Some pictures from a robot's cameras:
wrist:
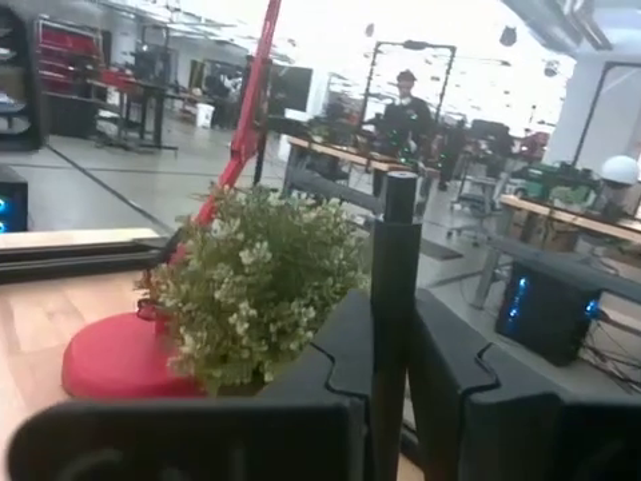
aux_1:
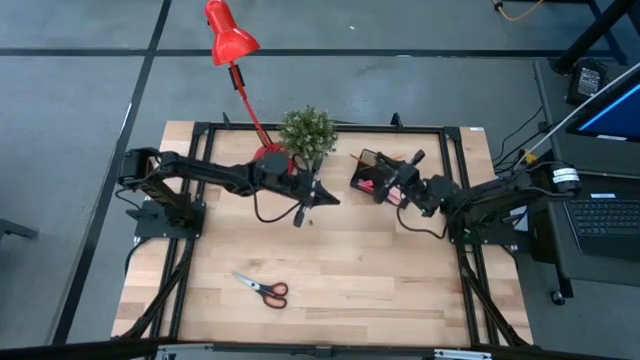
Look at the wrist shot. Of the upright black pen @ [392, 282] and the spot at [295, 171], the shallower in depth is the upright black pen @ [392, 282].
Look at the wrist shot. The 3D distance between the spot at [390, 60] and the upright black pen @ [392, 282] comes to 13.0 ft.
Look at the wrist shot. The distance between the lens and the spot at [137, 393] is 1.2 ft.
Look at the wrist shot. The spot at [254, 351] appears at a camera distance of 0.9 ft.
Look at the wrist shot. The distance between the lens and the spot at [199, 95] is 15.4 ft.
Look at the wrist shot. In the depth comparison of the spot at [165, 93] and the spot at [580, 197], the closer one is the spot at [580, 197].
